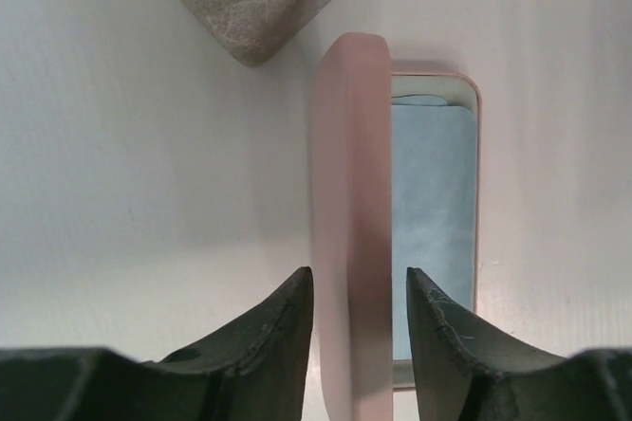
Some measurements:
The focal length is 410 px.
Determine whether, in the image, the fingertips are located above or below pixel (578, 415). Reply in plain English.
In the image, the fingertips are above pixel (578, 415).

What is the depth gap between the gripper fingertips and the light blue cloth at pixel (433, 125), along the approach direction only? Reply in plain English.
Something like 9.6 cm.

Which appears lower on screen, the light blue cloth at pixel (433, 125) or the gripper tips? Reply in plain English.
In the picture, the gripper tips appear lower than the light blue cloth at pixel (433, 125).

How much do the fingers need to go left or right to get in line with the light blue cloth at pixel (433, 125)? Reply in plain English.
Approximately 3.8 cm right.

